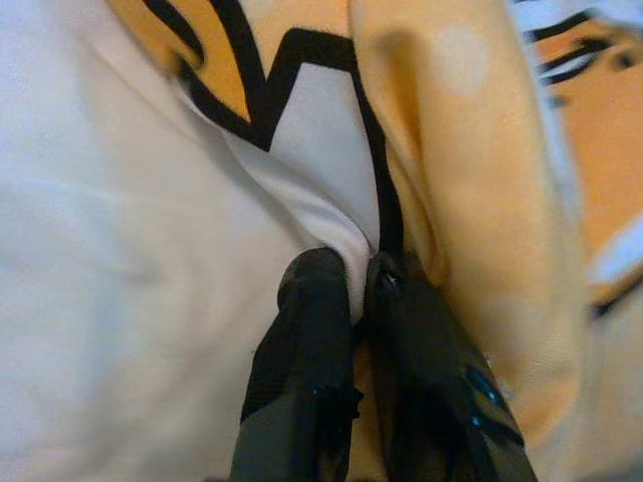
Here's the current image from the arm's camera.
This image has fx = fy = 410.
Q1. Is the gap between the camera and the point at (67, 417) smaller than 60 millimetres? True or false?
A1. false

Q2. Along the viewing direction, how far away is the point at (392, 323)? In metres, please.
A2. 0.068 metres

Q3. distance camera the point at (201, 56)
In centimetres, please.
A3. 8.4 centimetres

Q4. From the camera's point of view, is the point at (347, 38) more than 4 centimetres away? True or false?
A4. true

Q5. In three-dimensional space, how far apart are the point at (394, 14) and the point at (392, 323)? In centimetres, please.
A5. 5.1 centimetres

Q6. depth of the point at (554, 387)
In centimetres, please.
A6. 7.6 centimetres

